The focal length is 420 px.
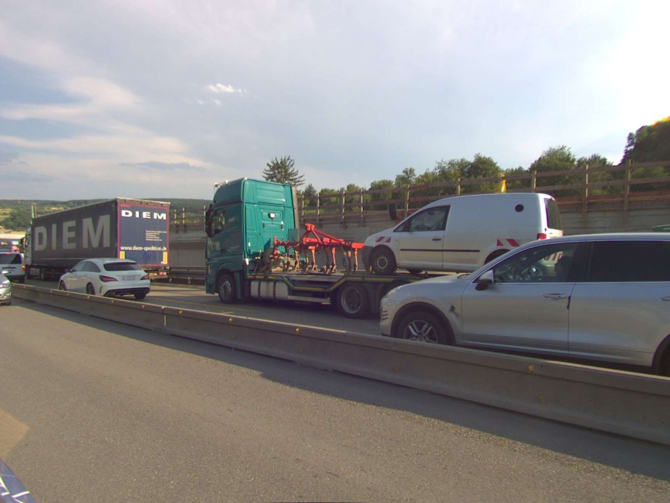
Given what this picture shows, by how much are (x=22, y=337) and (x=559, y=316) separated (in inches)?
346

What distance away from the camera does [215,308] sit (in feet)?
38.9

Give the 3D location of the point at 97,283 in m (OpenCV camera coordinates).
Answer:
(-7.40, 0.98, 12.71)

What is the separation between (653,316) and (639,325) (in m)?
0.14

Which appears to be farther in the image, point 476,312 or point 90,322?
point 90,322

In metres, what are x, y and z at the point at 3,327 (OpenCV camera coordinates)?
(-7.17, 1.59, 8.72)

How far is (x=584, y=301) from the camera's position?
4.42 metres

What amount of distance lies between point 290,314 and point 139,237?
1188cm

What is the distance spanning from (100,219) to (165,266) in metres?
3.72

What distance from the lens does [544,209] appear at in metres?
7.75

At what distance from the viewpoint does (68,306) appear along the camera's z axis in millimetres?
11319

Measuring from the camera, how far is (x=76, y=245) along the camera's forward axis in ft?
71.0

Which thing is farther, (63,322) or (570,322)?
(63,322)

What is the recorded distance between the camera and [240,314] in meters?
10.6

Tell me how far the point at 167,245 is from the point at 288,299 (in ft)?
36.3

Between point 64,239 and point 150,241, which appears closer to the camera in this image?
point 150,241

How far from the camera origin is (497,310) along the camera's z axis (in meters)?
4.93

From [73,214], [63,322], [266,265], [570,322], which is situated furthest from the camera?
[73,214]

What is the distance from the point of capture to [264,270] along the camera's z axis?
12260 mm

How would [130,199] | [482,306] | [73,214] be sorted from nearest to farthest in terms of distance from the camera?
[482,306] → [130,199] → [73,214]

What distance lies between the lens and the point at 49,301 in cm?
1266

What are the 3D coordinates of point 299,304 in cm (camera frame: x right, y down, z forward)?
(-95, 134, 1089)

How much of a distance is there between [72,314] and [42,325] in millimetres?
1740
